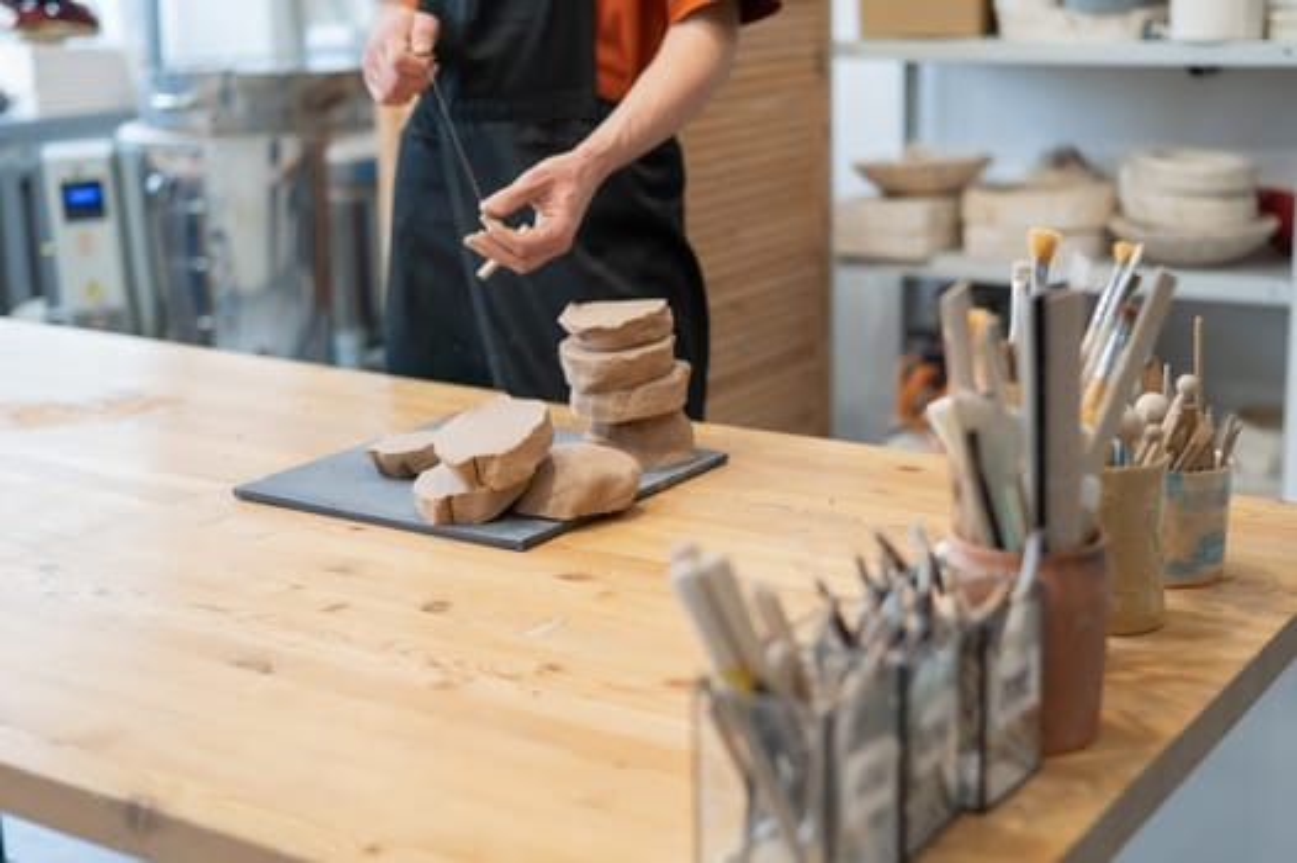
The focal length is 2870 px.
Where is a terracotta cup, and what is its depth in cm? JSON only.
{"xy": [1061, 632], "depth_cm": 173.2}
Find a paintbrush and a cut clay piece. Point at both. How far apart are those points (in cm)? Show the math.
Paintbrush: at (1110, 297), depth ≈ 195.9 cm
Cut clay piece: at (580, 484), depth ≈ 217.6 cm
Offset across the image ≈ 39.0 cm
Depth offset = 217.6 - 195.9 = 21.7 cm
Total distance = √(offset across the image² + depth offset²) = √(39.0² + 21.7²) = 44.6 cm
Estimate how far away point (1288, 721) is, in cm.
250.8
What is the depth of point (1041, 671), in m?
1.708
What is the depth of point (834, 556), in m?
2.091
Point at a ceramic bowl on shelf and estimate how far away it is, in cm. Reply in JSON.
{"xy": [1197, 242], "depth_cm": 378.3}
